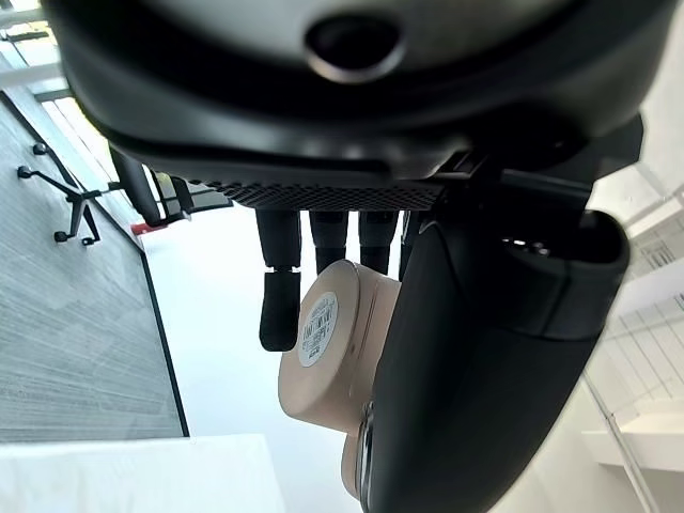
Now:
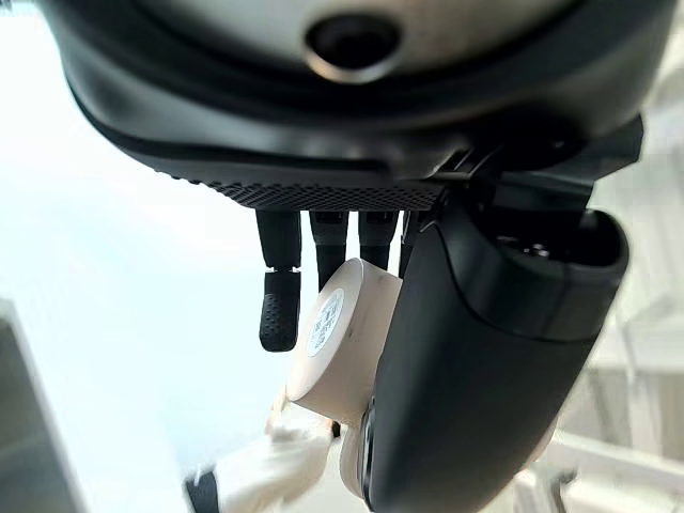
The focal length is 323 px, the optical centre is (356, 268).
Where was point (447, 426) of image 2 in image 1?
on the gripper
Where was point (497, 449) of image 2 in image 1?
on the gripper
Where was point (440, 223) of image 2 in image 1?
on the gripper
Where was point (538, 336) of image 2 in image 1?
on the gripper
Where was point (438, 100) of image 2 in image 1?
on the gripper
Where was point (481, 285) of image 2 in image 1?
on the gripper
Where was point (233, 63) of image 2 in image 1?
on the gripper
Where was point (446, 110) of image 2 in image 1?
on the gripper
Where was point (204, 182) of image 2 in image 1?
on the gripper
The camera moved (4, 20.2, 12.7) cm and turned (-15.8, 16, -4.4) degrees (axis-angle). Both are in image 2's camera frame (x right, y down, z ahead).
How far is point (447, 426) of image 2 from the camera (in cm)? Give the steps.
Same point in image 1: it moves with the camera, so can't triangulate
Estimated depth ~ 6.8 cm
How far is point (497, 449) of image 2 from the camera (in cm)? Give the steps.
Same point in image 1: it moves with the camera, so can't triangulate
Estimated depth ~ 6.9 cm
